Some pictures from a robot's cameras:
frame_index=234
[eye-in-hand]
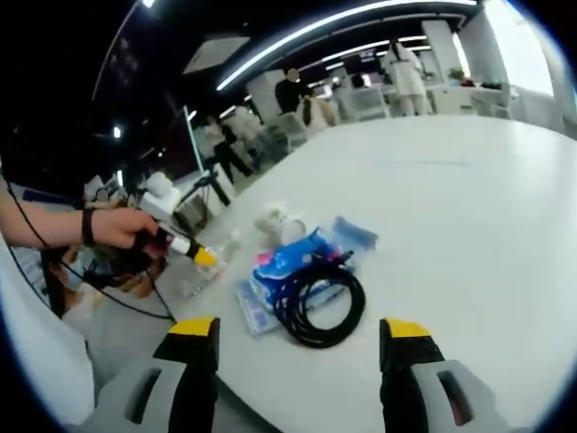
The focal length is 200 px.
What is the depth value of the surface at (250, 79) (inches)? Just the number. 153.5
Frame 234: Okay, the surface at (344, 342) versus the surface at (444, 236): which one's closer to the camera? surface at (344, 342)
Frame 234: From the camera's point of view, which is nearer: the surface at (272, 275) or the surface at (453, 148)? surface at (272, 275)
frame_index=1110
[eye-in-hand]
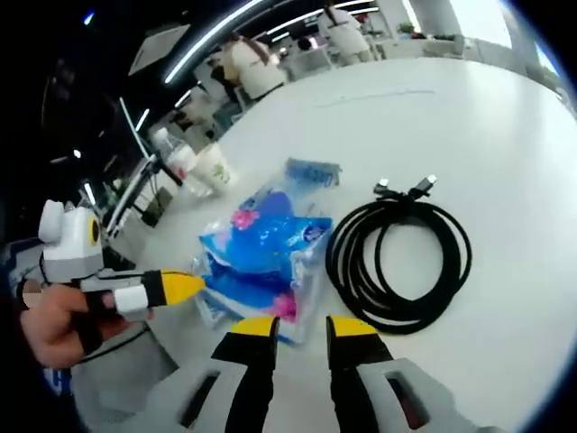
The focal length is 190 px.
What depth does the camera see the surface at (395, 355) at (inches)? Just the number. 3.7
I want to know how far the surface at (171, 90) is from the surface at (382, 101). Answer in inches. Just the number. 203.3
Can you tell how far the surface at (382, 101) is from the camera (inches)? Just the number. 11.7
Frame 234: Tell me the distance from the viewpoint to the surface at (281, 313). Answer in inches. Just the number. 8.6
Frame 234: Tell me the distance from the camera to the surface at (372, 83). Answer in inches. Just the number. 90.0
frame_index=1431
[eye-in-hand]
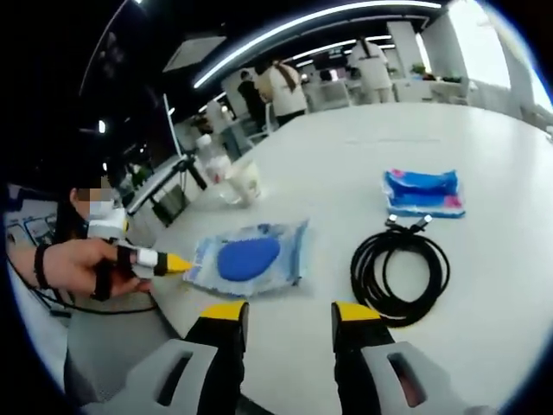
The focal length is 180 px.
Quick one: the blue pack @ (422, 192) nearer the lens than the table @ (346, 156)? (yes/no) Yes
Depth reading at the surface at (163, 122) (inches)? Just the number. 17.9
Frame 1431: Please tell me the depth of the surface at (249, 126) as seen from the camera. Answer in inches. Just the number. 118.6
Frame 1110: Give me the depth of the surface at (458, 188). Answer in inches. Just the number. 5.3
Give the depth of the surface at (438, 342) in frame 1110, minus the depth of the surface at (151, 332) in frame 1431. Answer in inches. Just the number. -5.0
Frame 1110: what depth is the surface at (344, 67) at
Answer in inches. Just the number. 26.7
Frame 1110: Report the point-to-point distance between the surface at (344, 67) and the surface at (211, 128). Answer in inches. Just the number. 133.0
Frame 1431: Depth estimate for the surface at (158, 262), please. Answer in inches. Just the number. 8.3
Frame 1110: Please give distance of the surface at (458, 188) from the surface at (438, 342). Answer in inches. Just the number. 5.6
